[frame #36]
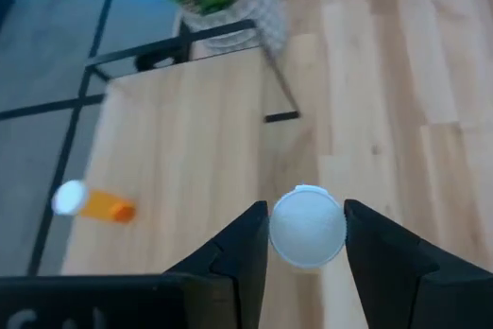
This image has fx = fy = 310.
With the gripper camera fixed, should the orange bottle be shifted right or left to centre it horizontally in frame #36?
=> right
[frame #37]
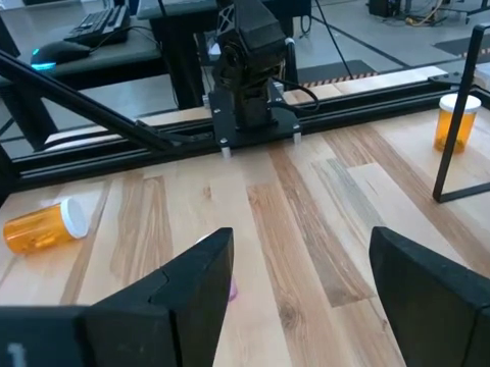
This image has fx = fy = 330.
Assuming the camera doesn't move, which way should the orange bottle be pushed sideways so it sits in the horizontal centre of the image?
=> right
